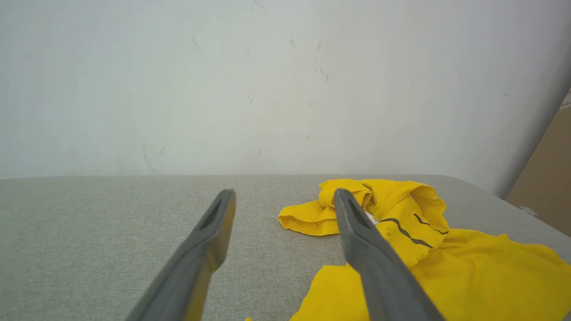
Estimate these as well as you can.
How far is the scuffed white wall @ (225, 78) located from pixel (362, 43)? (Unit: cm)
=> around 32.4 centimeters
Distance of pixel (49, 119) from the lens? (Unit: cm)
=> around 47.5 centimeters
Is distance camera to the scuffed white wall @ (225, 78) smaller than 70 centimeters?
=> yes
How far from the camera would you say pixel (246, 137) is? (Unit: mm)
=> around 589 millimeters
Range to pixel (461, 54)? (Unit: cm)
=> around 63.4 centimeters
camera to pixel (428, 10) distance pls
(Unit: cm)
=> around 56.2 centimeters
